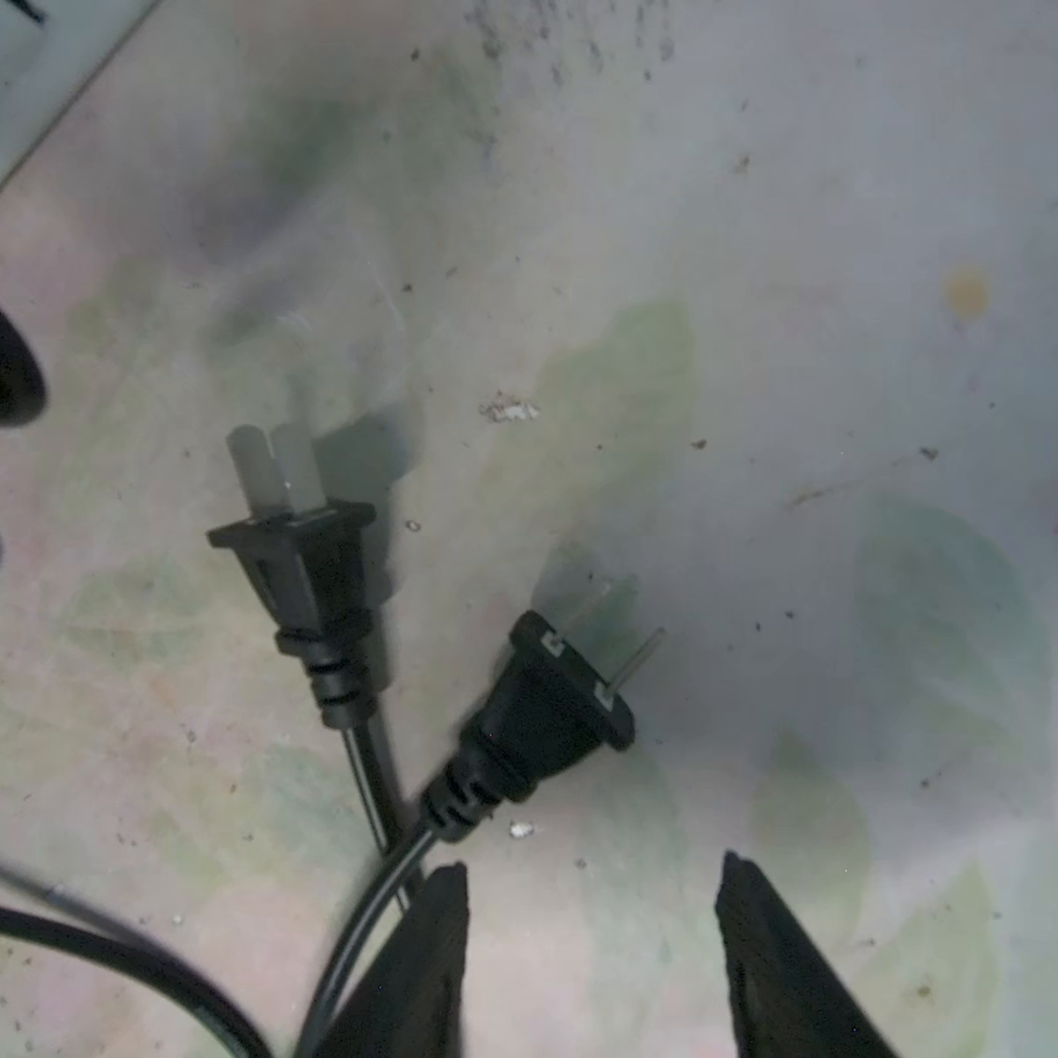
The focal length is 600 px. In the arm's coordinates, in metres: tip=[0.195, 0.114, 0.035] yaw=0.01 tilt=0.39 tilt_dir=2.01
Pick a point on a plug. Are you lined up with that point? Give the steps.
Plug: at (551, 714)
Going straight down, the gripper lands at: (600, 801)
Gap right in the picture ≈ -0.008 m
Gap up in the picture ≈ 0.020 m
Picture right, in the arm's axes = (cos(yaw), sin(yaw)) = (cos(0.01), sin(0.01)) = (1.000, 0.010)
Picture up, in the arm's axes = (-sin(yaw), cos(yaw)) = (-0.010, 1.000)
Move = gap right × picture right + gap up × picture up = -0.008 × (1.000, 0.010) + 0.020 × (-0.010, 1.000) = (-0.008, 0.020) m
Goal = tip + move = (0.195, 0.114) + (-0.008, 0.020) = (0.187, 0.134) m
Distance to move = √((-0.008)² + 0.020²) = 0.022 m
Lined up (within 0.02 m)? 0.022 ≥ 0.02, so no
